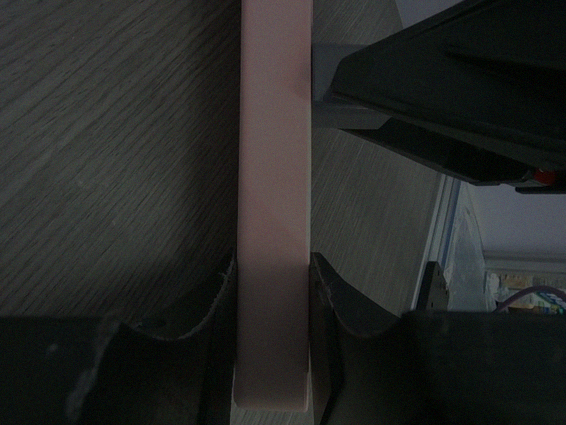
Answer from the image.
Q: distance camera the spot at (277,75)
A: Around 0.131 m.
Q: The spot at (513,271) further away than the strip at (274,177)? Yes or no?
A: Yes.
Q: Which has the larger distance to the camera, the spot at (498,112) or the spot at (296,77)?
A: The spot at (296,77).
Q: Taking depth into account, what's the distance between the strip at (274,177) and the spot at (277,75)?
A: Around 0.039 m.
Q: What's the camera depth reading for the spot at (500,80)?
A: Around 0.109 m.
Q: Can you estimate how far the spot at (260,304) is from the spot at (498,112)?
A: Around 0.101 m.
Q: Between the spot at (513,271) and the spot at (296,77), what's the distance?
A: Around 0.671 m.
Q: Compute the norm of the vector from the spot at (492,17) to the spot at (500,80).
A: Around 0.020 m.
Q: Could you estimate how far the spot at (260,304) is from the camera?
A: Around 0.125 m.
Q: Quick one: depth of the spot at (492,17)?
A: Around 0.109 m.
